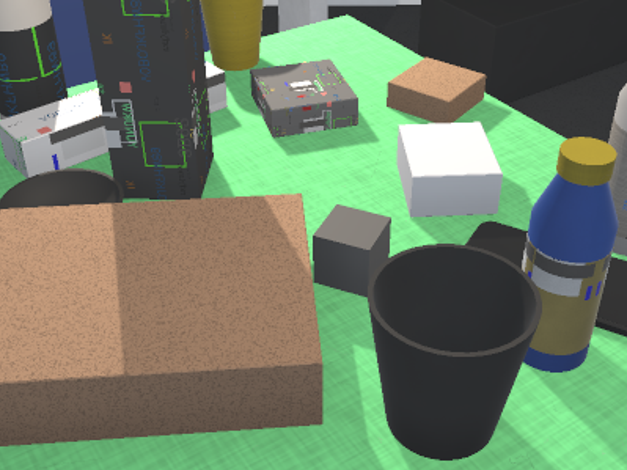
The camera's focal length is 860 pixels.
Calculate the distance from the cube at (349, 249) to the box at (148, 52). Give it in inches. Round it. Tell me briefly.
Approximately 8 inches.
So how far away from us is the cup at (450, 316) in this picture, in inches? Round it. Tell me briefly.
Somewhere near 20 inches.
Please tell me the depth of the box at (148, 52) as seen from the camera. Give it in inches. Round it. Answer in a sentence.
It's 24 inches away.
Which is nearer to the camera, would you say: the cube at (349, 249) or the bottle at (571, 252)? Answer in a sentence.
The bottle is in front.
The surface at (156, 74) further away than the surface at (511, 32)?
No.
